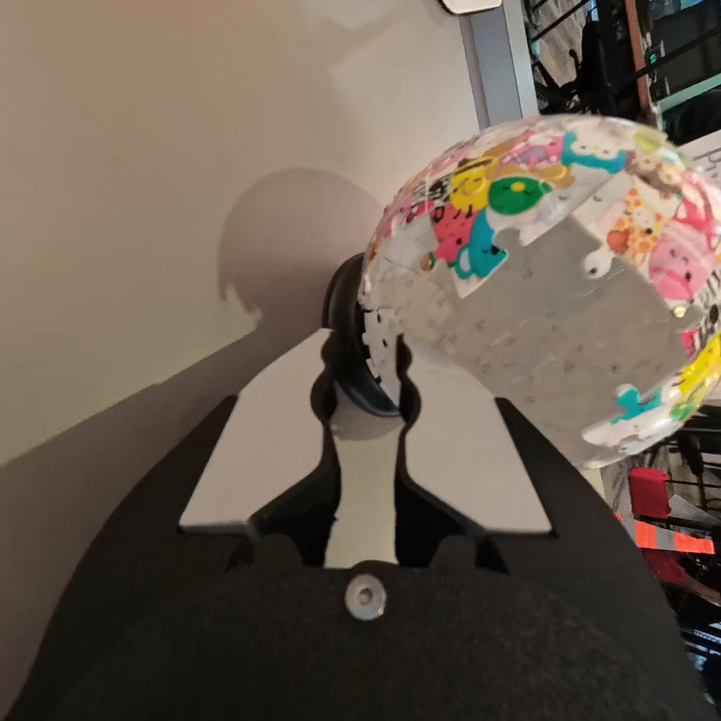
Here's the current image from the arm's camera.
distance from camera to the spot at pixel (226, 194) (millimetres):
133
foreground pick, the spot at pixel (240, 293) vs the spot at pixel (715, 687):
spot at pixel (240, 293)
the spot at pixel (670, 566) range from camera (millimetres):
3361
